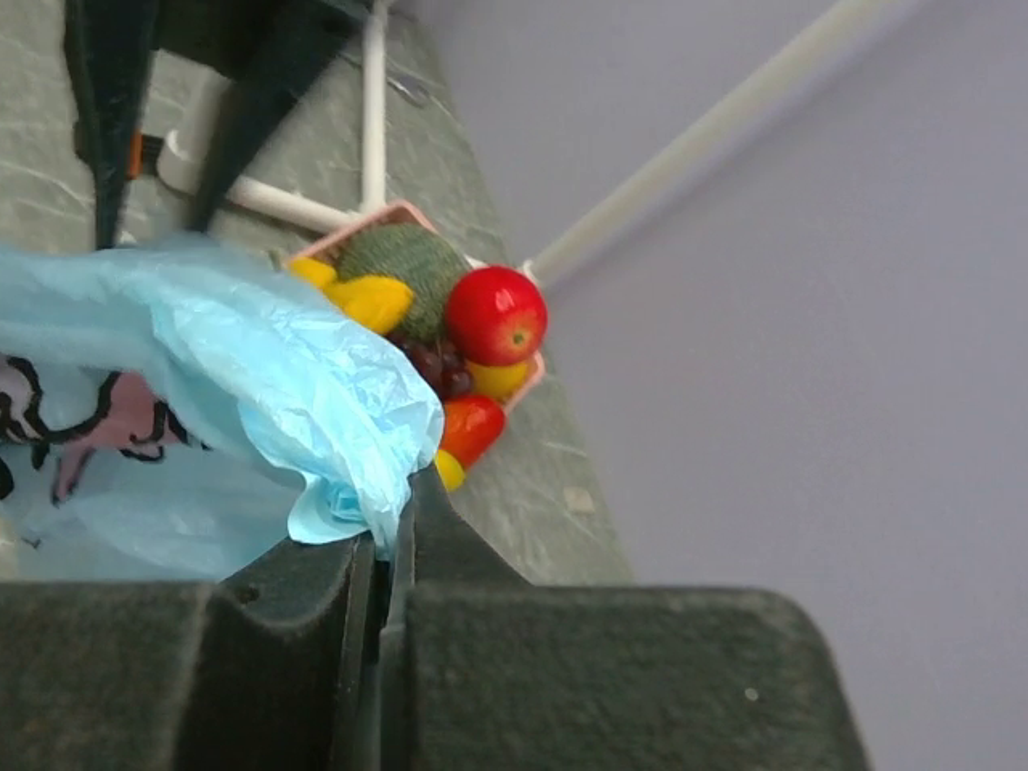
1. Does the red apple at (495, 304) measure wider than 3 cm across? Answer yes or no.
yes
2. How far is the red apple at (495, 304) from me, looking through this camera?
Close to 52.6 cm.
